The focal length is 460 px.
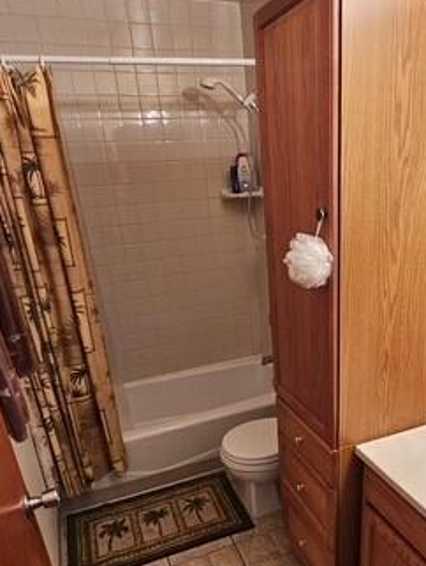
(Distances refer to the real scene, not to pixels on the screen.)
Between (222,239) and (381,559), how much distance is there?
7.27 feet

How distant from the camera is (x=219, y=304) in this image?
3.15 meters

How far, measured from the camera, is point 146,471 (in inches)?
95.6

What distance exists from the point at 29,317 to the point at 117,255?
88cm

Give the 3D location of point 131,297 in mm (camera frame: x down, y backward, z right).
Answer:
(124, -2980, -489)

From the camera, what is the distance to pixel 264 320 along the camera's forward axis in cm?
325

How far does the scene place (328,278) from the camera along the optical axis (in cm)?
123

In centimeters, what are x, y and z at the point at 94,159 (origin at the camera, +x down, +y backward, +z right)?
(-65, -288, -64)

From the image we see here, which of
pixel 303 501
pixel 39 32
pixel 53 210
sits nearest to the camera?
pixel 303 501

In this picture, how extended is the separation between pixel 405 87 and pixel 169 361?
228 cm

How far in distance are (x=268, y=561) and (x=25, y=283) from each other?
162cm

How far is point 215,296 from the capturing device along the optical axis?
10.3 feet

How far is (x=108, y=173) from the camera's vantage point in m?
2.90

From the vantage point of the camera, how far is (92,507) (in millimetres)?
2361

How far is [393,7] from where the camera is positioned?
116 centimetres

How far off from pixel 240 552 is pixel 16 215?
1755 millimetres

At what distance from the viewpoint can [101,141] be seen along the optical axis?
288cm

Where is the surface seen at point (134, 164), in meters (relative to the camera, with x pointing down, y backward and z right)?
(-0.65, -2.93, -0.43)

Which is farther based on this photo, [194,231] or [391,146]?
[194,231]

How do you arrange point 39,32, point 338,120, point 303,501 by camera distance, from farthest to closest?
point 39,32, point 303,501, point 338,120

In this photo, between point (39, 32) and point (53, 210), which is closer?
point (53, 210)

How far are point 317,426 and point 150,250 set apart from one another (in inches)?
72.4

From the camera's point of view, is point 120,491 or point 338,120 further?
point 120,491
